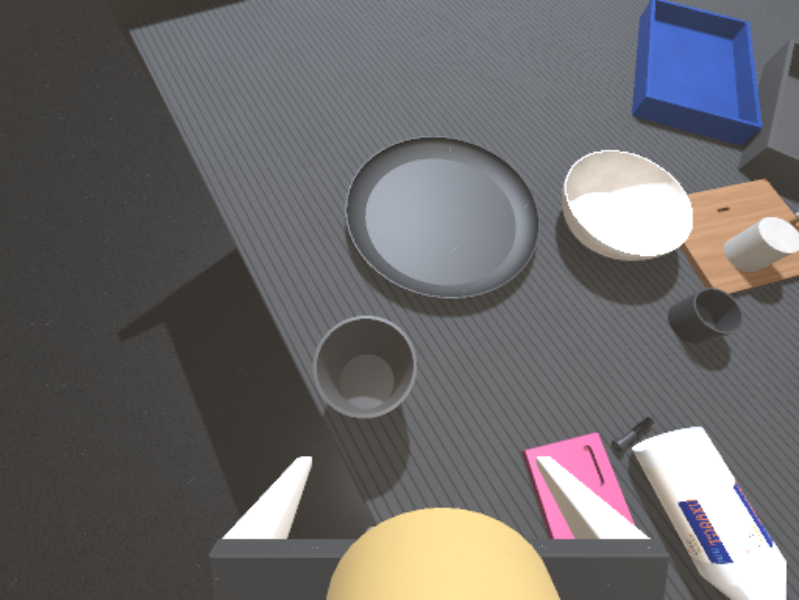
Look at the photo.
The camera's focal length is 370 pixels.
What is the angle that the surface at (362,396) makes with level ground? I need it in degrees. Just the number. 0
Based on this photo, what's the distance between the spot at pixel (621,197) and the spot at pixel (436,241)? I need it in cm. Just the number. 26.2
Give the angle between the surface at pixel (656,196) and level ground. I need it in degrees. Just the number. 59
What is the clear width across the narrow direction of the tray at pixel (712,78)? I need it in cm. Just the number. 15.4
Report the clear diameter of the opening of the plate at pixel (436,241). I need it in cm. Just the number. 23.4
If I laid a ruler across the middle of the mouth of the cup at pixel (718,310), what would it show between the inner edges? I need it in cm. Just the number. 4.9
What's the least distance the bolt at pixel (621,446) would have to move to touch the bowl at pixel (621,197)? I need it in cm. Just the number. 16.9
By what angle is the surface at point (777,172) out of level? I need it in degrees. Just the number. 90
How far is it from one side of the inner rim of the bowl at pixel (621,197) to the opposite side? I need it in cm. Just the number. 14.8
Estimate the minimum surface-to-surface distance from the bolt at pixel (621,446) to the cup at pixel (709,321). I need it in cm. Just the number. 11.0
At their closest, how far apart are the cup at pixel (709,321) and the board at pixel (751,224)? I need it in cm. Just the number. 2.3
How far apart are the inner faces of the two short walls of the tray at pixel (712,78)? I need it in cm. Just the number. 25.1
